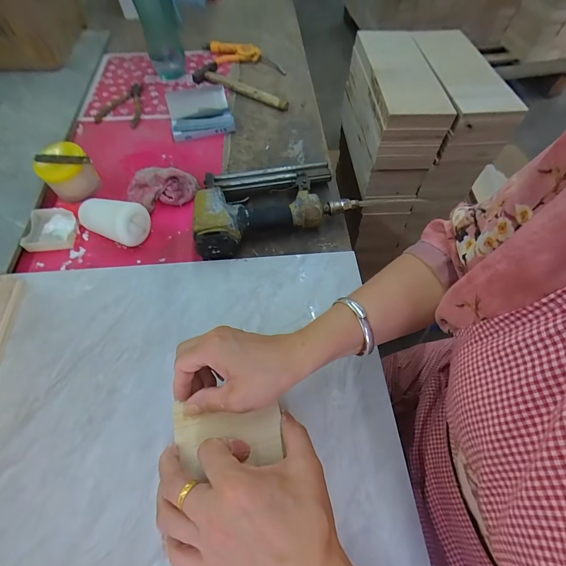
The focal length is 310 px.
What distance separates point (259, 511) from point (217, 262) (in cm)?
31.9

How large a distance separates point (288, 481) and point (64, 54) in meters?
0.994

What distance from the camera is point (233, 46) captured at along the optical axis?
2.552ft

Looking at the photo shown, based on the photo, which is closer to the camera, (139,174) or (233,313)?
(233,313)

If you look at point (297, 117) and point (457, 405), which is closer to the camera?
point (457, 405)

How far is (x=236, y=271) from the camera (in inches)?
17.61

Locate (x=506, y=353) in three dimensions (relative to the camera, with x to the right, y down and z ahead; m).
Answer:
(0.139, 0.044, 0.192)

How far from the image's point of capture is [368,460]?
33.2 cm

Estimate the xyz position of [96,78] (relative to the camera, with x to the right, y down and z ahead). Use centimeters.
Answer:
(-44.0, -48.2, 72.5)

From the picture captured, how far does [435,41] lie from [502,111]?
0.251 metres

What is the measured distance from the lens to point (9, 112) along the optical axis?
0.651 metres

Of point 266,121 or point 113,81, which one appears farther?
point 113,81

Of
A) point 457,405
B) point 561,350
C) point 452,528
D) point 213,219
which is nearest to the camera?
point 561,350

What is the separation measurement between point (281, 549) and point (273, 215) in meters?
0.385

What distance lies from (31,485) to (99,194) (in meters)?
0.444

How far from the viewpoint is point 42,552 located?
293 millimetres

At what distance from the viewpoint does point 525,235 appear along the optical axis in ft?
0.604

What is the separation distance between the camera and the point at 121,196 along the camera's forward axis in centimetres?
57.2

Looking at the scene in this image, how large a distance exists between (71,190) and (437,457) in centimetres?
66.3

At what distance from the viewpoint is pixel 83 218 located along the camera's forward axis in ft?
1.508

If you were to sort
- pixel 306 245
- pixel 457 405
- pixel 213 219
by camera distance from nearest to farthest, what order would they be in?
pixel 457 405
pixel 213 219
pixel 306 245

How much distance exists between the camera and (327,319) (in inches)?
11.45

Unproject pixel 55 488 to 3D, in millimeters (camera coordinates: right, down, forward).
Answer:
(-235, 212, 318)
